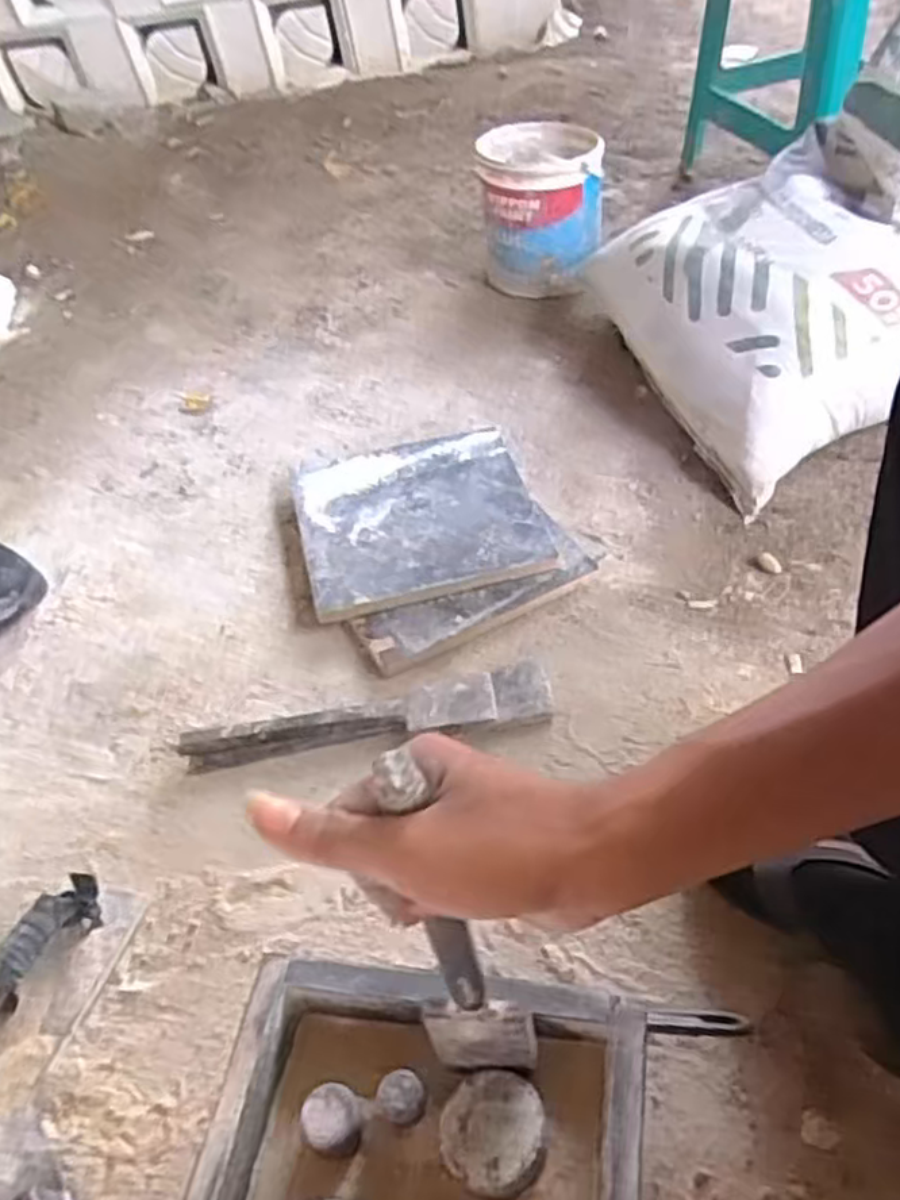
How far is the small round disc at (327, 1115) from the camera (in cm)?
49.7
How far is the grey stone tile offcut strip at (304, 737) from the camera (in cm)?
80.3
